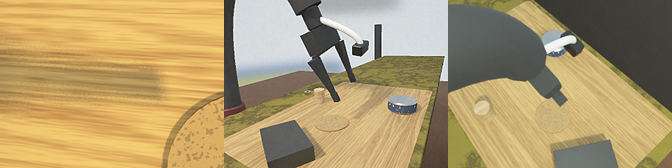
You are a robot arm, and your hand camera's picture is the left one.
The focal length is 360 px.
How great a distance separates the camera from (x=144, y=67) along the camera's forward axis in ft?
0.642

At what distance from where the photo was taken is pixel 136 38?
0.638ft

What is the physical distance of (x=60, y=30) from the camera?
20.7 centimetres

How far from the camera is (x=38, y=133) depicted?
22.2 cm

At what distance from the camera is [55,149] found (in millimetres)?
221

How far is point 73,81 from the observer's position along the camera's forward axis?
0.688 feet

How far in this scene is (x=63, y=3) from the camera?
0.203 metres

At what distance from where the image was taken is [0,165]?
9.24 inches

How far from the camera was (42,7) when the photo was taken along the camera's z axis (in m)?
0.208
